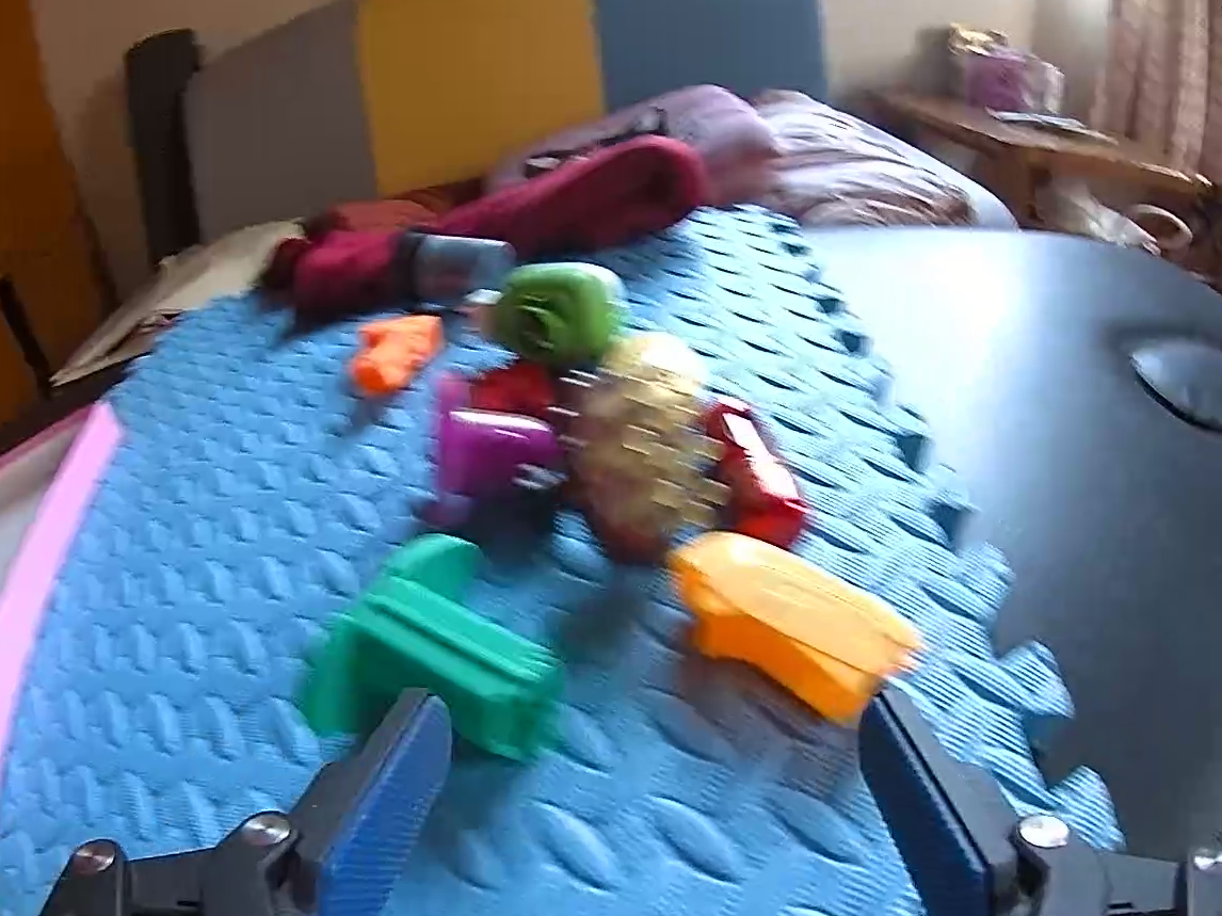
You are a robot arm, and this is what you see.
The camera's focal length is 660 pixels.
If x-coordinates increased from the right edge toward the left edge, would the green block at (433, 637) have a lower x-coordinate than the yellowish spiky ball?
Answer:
no
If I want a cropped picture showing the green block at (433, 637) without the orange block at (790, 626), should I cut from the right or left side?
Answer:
right
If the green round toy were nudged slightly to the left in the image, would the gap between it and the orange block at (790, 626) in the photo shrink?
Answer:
no
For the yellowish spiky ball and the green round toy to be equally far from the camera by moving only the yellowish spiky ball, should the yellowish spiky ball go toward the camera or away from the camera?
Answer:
away from the camera
